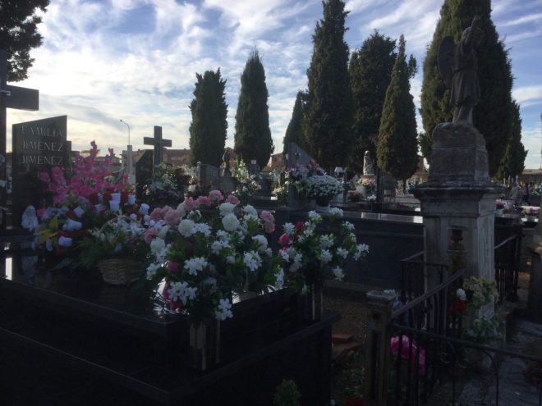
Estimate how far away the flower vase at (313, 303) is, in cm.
336.9
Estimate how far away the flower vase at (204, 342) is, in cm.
242.0
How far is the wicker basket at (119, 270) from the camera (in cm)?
327.3
